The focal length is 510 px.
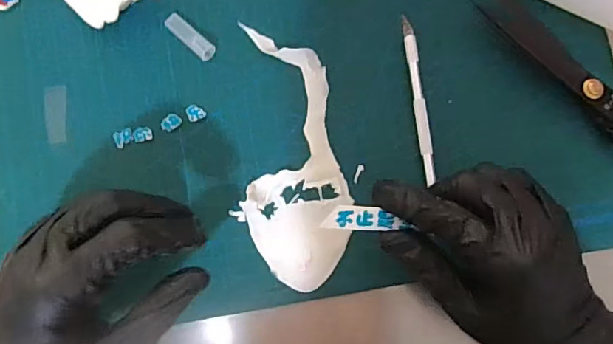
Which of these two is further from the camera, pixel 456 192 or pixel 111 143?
pixel 111 143

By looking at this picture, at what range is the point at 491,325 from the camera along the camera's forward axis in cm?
28.2

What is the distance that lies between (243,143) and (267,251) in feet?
0.26

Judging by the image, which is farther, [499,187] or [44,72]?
[44,72]

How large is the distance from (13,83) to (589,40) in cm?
40.9

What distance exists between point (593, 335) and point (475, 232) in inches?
3.55

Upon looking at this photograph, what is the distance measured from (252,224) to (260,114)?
3.09 inches

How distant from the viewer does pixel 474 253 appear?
26.3cm

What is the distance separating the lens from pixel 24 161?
349 mm

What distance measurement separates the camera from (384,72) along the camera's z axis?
1.195 feet

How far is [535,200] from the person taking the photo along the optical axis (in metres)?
0.28

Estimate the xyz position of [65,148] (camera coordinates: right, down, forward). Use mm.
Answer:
(-168, -17, 353)

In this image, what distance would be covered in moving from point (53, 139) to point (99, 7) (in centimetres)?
9.7

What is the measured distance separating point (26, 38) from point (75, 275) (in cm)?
20.7

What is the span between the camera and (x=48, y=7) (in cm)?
36.8

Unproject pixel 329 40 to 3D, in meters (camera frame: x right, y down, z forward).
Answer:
(0.016, -0.096, 0.371)

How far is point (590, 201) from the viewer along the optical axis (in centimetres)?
35.2

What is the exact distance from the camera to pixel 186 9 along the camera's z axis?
1.208 ft

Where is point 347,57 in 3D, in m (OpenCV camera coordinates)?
(0.030, -0.082, 0.366)

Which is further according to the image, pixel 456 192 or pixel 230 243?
pixel 230 243

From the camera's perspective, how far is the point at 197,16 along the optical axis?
0.37 m
